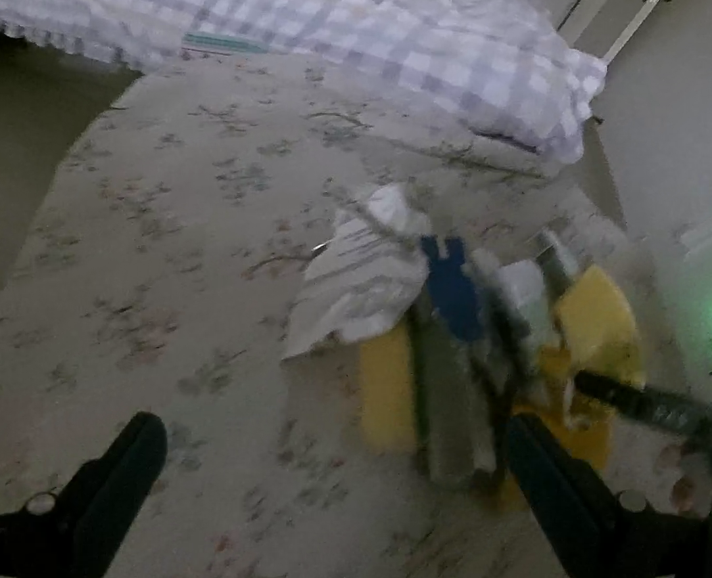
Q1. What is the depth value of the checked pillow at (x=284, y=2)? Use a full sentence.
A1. The distance between the camera and the checked pillow at (x=284, y=2) comes out to 34.9cm.

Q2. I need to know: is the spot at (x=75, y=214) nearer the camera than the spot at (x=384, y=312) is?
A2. no

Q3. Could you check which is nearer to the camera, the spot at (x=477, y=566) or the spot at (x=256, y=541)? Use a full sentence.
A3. Comparing how far the spot at (x=477, y=566) and the spot at (x=256, y=541) are from the camera, the nearer is the spot at (x=256, y=541).

